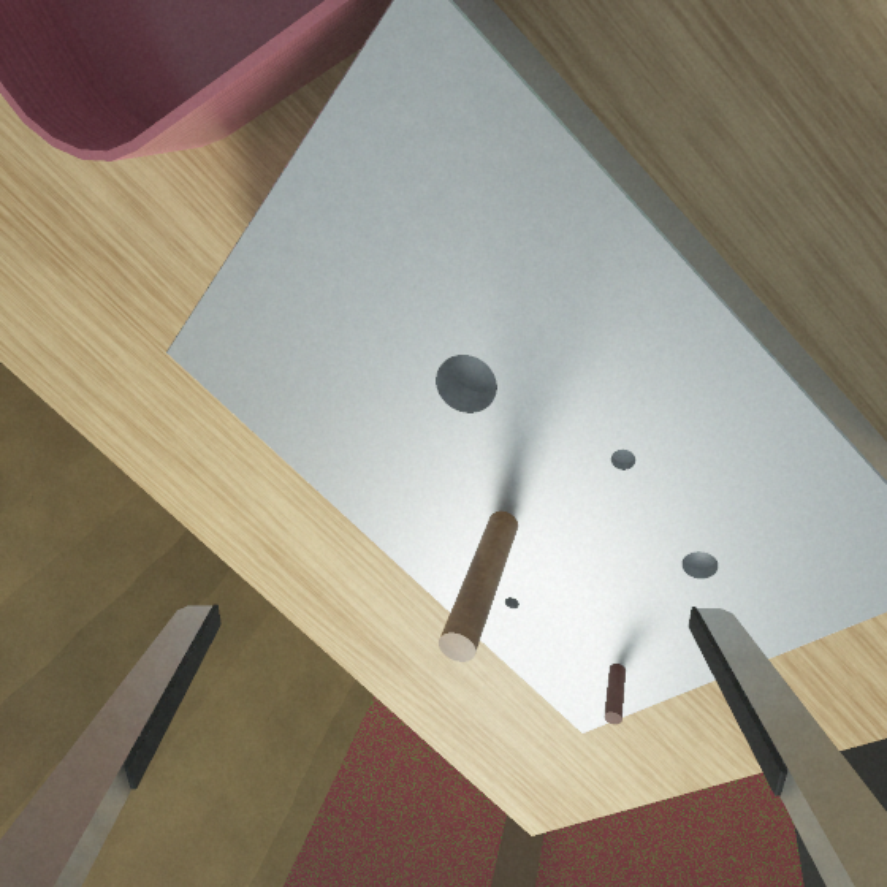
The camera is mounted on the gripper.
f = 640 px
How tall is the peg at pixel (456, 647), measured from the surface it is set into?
1.9 inches

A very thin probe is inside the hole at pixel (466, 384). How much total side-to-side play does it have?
0.7 inches

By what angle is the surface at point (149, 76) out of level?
0°

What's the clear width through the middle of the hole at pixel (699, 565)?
0.4 inches

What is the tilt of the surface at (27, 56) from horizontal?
90°

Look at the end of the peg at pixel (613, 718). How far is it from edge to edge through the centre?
0.2 inches

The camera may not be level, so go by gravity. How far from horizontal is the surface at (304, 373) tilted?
0°

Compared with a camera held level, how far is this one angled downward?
56°

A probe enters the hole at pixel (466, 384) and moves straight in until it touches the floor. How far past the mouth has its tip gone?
0.6 inches

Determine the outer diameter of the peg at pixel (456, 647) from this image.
0.4 inches

